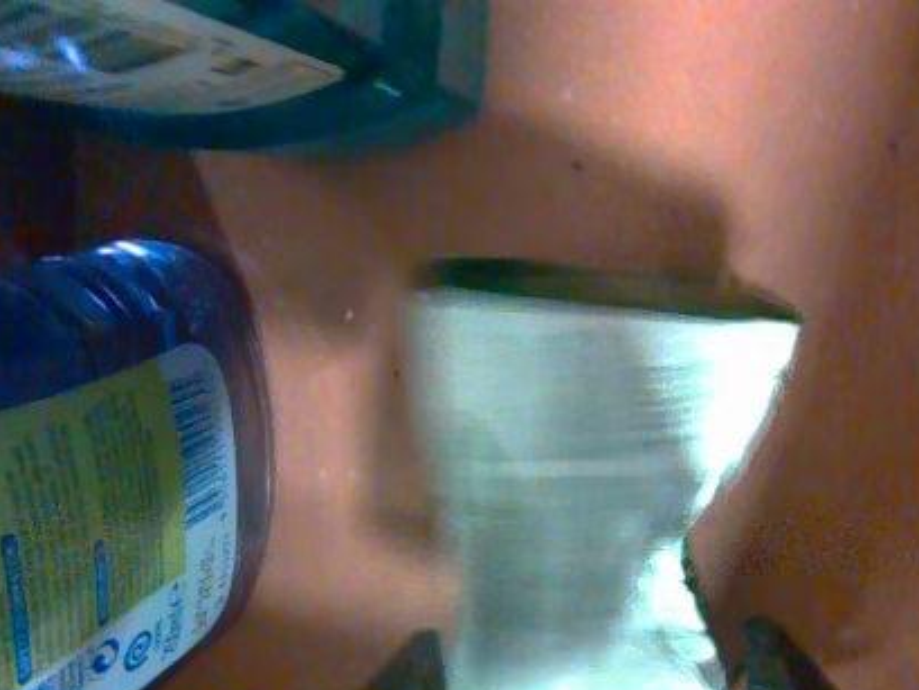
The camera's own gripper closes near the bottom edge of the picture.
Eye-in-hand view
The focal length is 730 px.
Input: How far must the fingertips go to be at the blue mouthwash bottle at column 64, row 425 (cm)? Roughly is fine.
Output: About 7 centimetres
